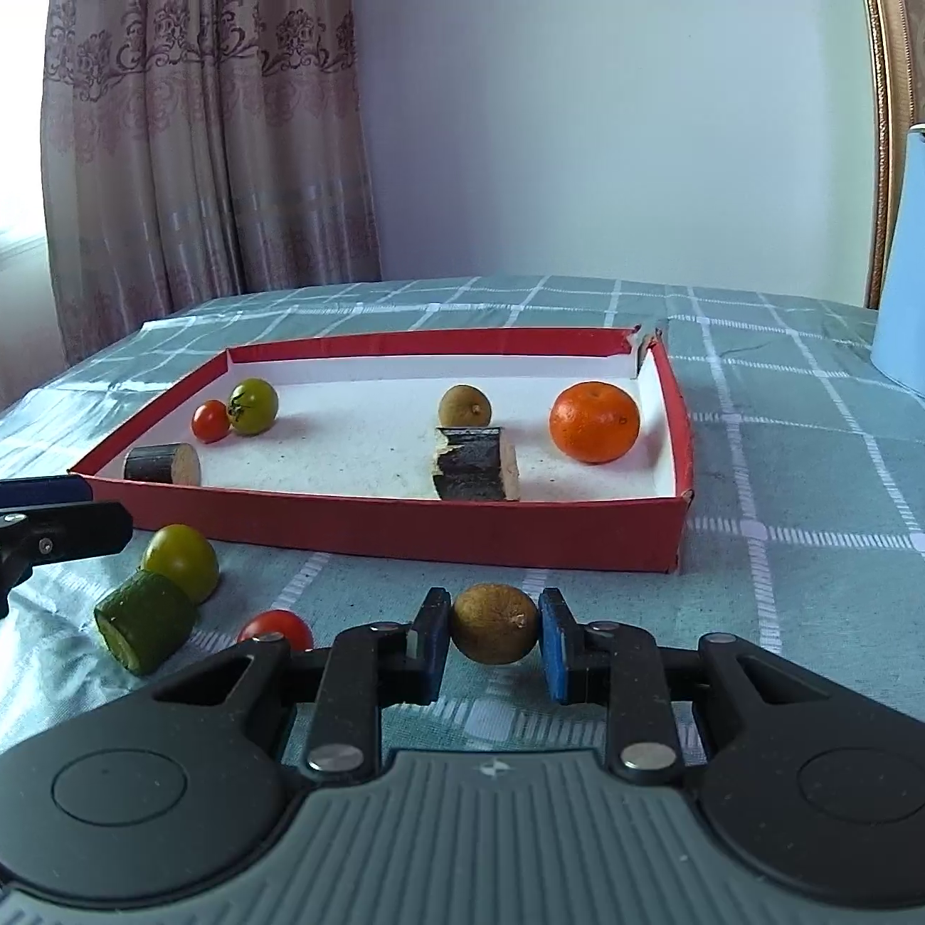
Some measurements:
If the green tomato at (251, 406) were spun around to face directly away from the orange at (595, 419), which side of the picture would it be facing, right or left?
left
From the camera's view, to catch the green tomato at (251, 406) before it topples sideways into the orange at (595, 419), put the support on its right or left side?
right
Cutting a taut straight cable from the camera to each object, which object, the green tomato at (251, 406) or the red tomato at (303, 634), gets the longer cable?
the green tomato
To protect a centred gripper from the red tomato at (303, 634), on which side should a bumper pad go, left or right?
left
Turn the image a quarter turn counterclockwise. Which of the red tomato at (303, 634) or the orange at (595, 419) would then be further left?
the orange
